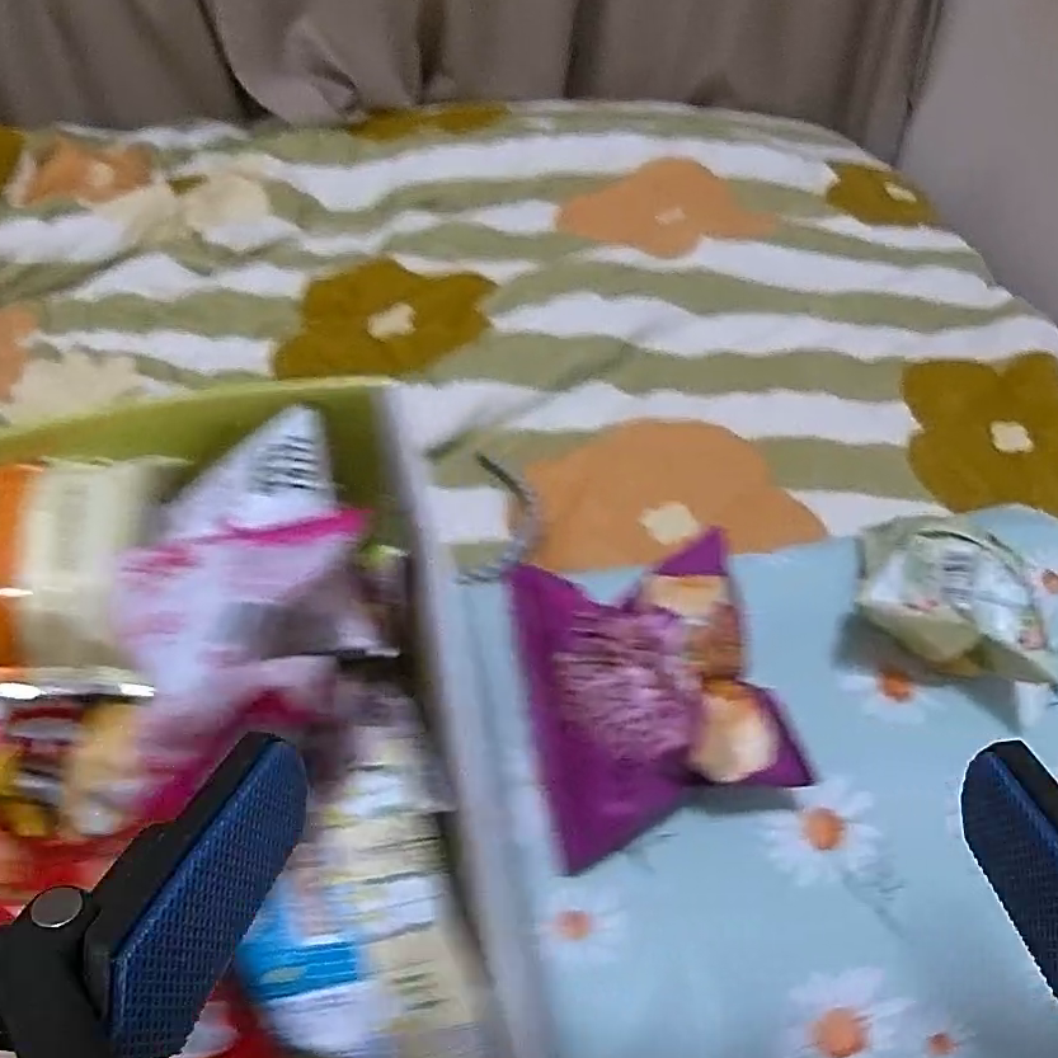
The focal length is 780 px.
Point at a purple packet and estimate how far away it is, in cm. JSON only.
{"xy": [644, 706], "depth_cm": 30.8}
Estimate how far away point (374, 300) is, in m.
0.813
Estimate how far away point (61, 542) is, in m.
0.238
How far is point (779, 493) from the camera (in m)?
0.726
